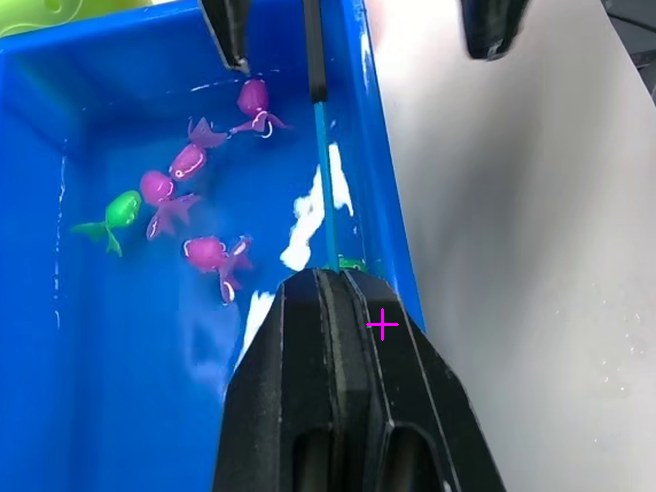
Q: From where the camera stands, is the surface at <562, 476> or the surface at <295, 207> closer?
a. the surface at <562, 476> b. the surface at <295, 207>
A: a
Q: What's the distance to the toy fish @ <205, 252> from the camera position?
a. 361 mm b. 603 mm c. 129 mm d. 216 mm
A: d
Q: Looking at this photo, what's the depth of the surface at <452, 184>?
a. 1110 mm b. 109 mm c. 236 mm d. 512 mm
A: c
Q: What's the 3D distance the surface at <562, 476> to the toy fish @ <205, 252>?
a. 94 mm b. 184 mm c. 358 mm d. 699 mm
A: b
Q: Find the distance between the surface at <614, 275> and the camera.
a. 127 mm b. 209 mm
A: b
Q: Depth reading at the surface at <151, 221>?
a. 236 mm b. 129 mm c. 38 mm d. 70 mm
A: a
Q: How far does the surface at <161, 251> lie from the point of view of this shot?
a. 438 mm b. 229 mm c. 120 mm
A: b
